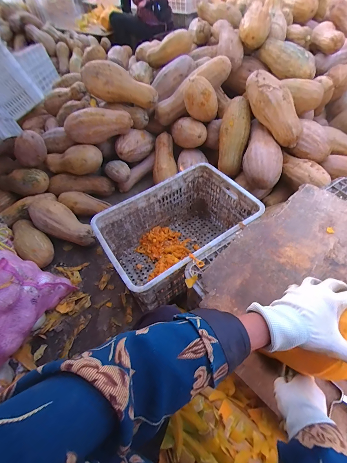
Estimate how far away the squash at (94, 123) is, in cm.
108.6
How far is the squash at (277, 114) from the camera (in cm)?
95.6
